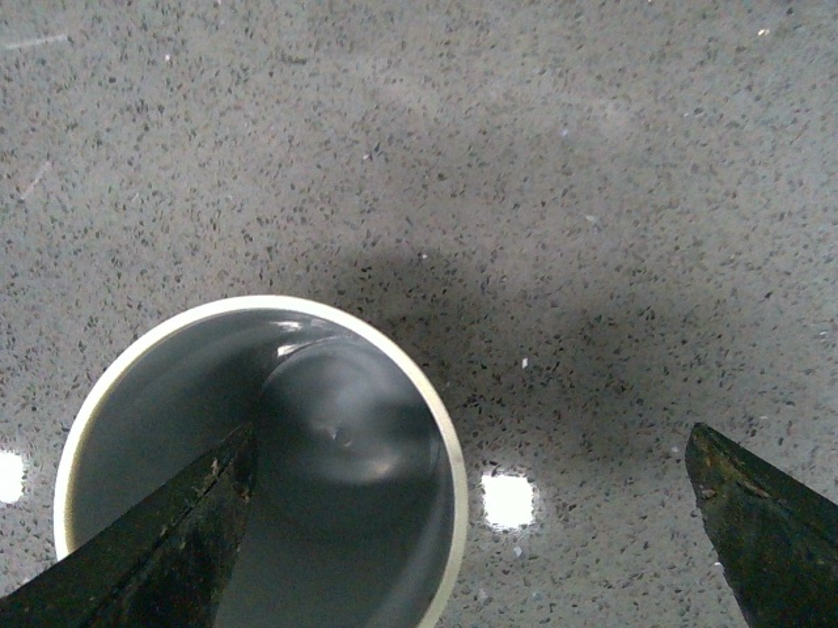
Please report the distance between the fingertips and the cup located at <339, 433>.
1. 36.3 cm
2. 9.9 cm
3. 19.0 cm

2.

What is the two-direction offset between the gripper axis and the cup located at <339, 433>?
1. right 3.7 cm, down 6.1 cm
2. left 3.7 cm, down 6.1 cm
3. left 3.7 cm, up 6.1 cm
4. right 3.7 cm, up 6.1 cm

2.

